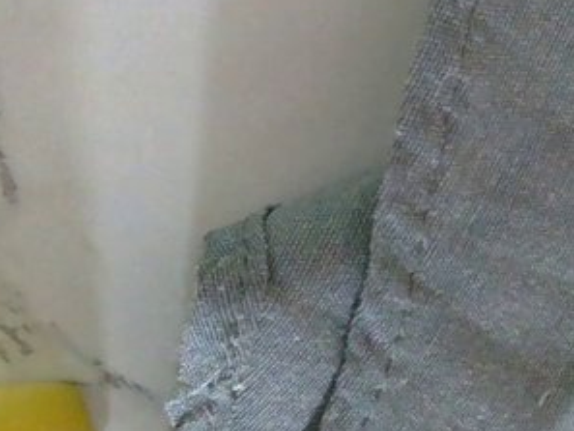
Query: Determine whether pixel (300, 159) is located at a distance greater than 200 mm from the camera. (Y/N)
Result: N
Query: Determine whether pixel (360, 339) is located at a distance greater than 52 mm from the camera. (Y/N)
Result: Y
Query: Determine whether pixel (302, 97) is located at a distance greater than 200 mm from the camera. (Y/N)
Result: N
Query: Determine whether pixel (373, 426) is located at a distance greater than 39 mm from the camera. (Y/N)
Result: Y
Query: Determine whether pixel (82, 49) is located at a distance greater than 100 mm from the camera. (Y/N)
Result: N
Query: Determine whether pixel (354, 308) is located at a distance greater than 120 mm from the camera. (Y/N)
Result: N
